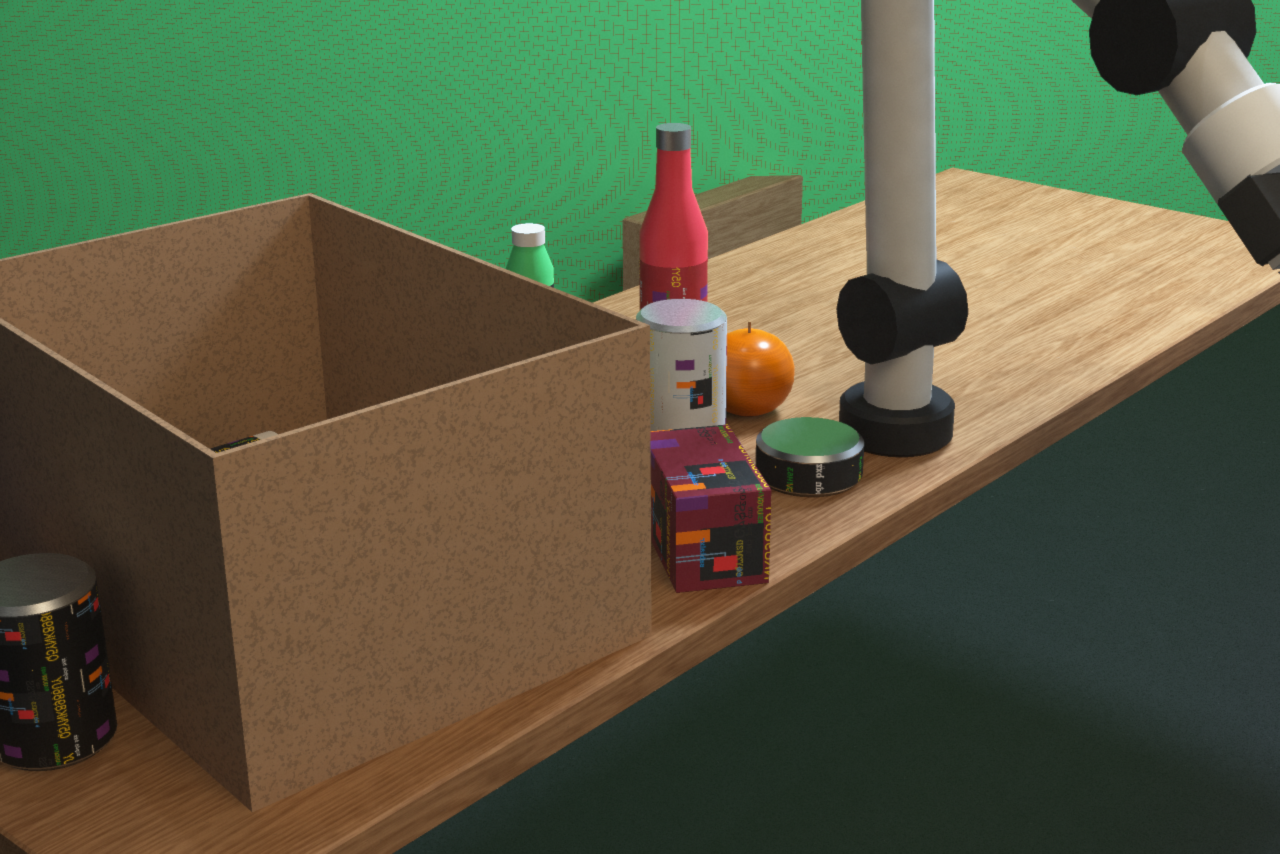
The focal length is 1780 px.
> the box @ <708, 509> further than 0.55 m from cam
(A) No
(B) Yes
(B)
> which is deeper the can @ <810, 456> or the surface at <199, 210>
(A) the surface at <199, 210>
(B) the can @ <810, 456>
(A)
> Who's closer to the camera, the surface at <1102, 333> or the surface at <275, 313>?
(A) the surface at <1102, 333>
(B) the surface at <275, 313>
(B)
